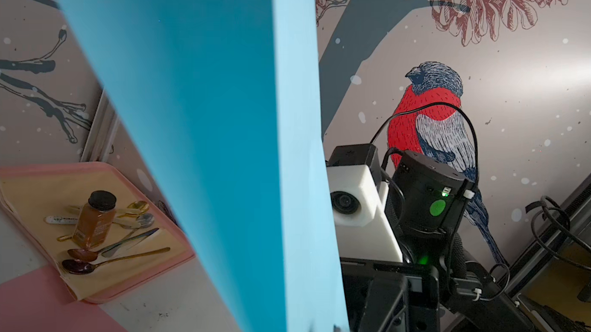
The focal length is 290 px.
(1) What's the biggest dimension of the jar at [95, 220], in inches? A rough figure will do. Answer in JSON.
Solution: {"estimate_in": 4}
